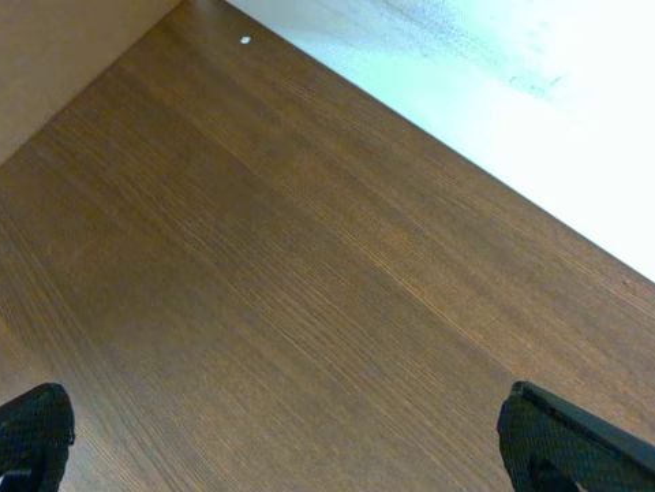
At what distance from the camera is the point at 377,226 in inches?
17.51

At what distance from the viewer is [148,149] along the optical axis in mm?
473

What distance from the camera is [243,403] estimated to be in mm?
392

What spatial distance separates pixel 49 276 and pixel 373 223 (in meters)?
0.332

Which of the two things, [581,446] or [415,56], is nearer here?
[581,446]

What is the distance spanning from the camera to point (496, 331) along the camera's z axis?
1.353ft

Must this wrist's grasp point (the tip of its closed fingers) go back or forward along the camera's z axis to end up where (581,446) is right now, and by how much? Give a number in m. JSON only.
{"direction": "back", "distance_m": 0.022}

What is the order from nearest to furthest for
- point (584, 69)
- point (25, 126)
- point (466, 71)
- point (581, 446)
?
point (581, 446), point (584, 69), point (466, 71), point (25, 126)

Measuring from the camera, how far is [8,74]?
41.5cm

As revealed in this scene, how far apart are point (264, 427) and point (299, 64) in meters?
0.386

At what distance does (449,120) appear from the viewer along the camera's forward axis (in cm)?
44.0

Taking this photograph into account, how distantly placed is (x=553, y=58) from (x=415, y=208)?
17.9cm

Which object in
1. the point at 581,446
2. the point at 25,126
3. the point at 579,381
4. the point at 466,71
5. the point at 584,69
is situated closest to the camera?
the point at 581,446

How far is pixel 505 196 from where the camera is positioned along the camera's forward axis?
0.454 m

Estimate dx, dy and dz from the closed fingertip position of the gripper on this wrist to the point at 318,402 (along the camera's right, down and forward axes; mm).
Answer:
(0, 105, 298)

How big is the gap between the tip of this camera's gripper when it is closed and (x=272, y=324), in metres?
0.325

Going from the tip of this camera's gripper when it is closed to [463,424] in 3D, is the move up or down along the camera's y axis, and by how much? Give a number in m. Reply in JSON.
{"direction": "down", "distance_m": 0.119}

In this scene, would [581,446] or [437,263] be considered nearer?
[581,446]

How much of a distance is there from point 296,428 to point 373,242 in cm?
18.6

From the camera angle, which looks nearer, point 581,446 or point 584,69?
point 581,446

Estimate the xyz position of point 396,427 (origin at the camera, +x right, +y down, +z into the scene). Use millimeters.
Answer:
(59, 156, 387)

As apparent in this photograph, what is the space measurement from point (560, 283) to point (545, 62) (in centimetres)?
20.6

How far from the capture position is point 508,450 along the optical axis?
0.096 metres

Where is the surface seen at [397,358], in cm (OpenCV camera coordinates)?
(6.3, 10.1, 40.5)

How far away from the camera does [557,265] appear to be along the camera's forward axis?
16.98 inches

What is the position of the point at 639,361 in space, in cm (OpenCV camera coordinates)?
(27.2, 10.1, 40.4)

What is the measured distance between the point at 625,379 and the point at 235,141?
0.431 metres
